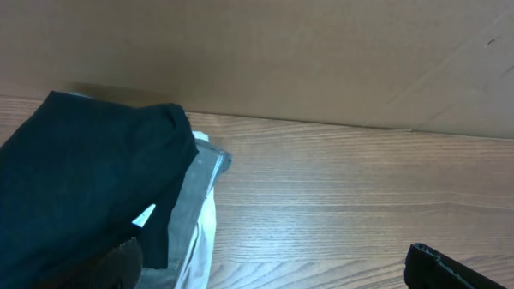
the black cloth near (96, 154) L/R of the jaws ... left
the black cloth near (96, 154) ahead of fingertips along the tool axis ... 189 mm
